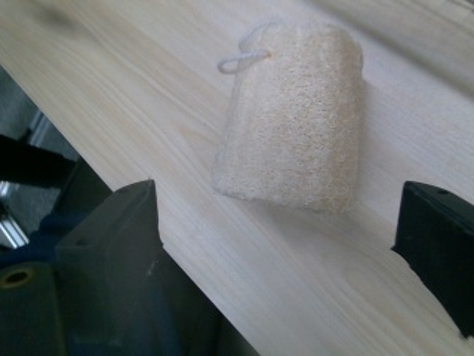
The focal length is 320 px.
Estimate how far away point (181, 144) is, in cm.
22.1
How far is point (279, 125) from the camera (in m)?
0.129
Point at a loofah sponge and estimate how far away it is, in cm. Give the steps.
Location: (286, 156)
Opposite edges: (279, 203), (308, 26)
Size in pixels = √((308 - 279)² + (203 - 26)²) = 179 px
Real size ≈ 7.4 cm
Distance = focal length × real size / size in pixels = 320 × 7.4 / 179 = 13.2 cm
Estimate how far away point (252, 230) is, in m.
0.198
